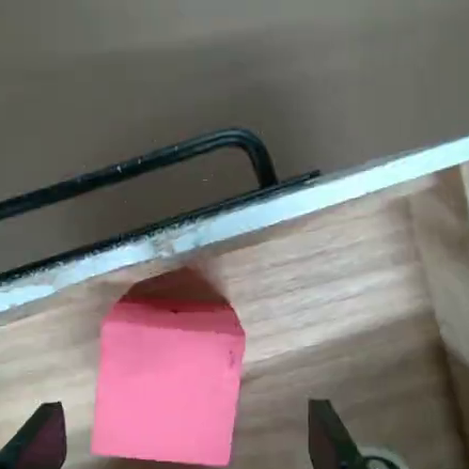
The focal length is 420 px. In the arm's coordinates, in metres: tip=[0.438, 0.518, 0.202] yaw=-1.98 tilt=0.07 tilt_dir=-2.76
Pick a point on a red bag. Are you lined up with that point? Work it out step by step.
Red bag: at (169, 363)
Going straight down, the gripper lands at: (190, 382)
Offset right in the image ≈ -0.008 m
Offset up in the image ≈ 0.009 m
Image right, in the arm's axes = (cos(yaw), sin(yaw)) = (cos(-1.98), sin(-1.98)) = (-0.398, -0.917)
Image up, in the arm's axes = (-sin(yaw), cos(yaw)) = (0.917, -0.398)
Move = offset right × image right + offset up × image up = -0.008 × (-0.398, -0.917) + 0.009 × (0.917, -0.398) = (0.011, 0.004) m
New position = tip + move = (0.438, 0.518) + (0.011, 0.004) = (0.449, 0.522) m
Distance to move = √(0.011² + 0.004²) = 0.012 m
Lined up (within 0.02 m)? 0.012 < 0.02, so yes
